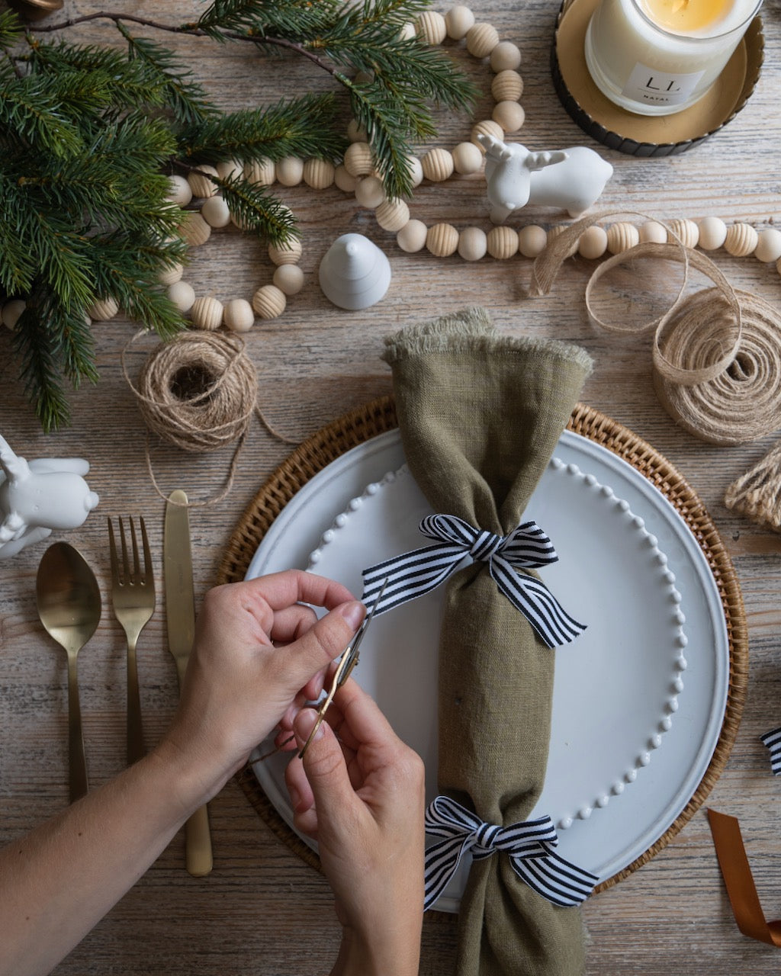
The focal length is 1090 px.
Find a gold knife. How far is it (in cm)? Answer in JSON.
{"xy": [184, 646], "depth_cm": 68.6}
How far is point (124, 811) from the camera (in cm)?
58.0
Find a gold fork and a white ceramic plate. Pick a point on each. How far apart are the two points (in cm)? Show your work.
Gold fork: at (132, 616), depth ≈ 69.1 cm
White ceramic plate: at (599, 672), depth ≈ 67.4 cm
Difference across the image ≈ 29.5 cm
Depth difference = 69.1 - 67.4 = 1.7 cm
Distance = √(difference across the image² + depth difference²) = √(29.5² + 1.7²) = 29.5 cm
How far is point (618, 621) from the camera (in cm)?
67.5
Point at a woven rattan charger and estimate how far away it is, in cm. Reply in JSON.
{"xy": [585, 428], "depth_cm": 68.8}
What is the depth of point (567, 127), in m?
0.720
